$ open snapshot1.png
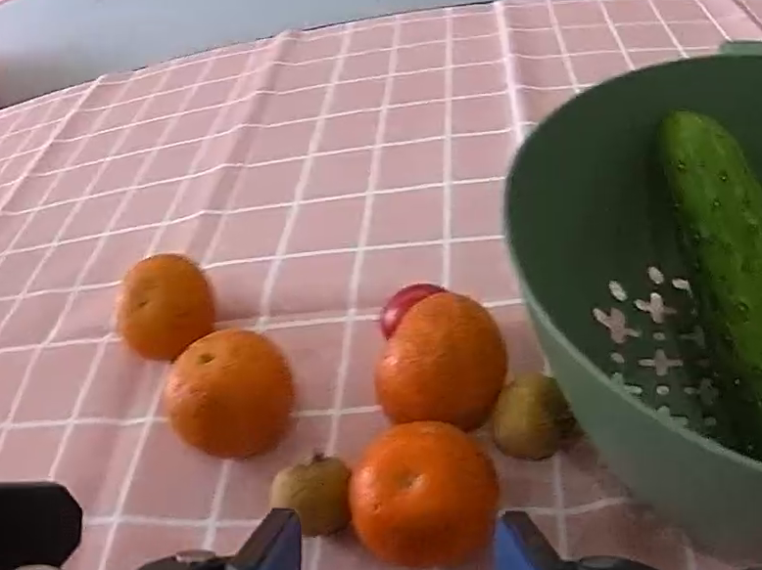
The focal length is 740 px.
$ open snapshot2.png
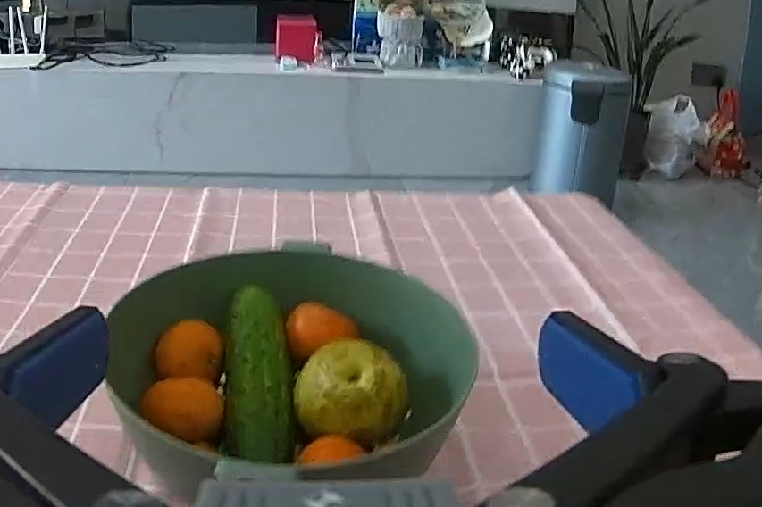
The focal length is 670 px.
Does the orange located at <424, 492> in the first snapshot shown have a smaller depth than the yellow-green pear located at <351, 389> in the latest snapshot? Yes.
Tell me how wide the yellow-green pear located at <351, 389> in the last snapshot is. About 60 millimetres.
